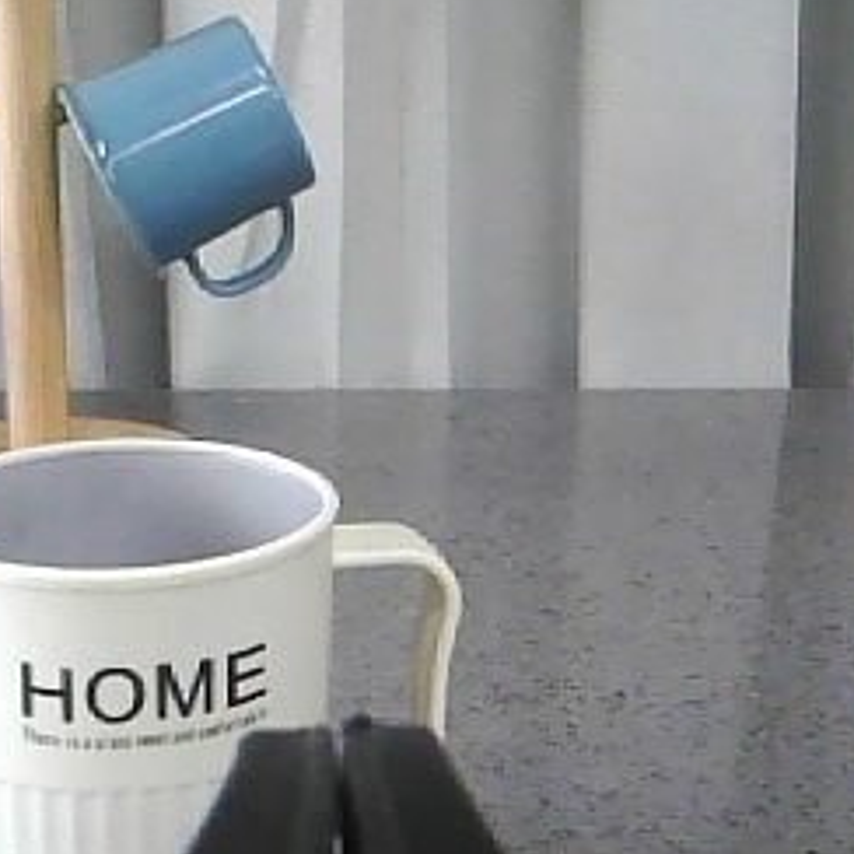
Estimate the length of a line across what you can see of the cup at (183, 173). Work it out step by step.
True size ≈ 6.5 cm
Opposite edges: (120, 205), (292, 119)
Apparent size = √((292 − 120)² + (205 − 119)²) = 192 px
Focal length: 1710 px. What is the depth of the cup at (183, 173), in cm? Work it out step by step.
Distance from the camera = focal length × true size / apparent size = 1710 × 6.5 / 192 = 57.9 cm
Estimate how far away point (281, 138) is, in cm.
57.4
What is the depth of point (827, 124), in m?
0.750
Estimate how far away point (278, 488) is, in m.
0.351
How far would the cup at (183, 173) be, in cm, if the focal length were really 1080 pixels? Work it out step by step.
Distance from the camera = focal length × true size / apparent size = 1080 × 6.5 / 192 = 36.6 cm
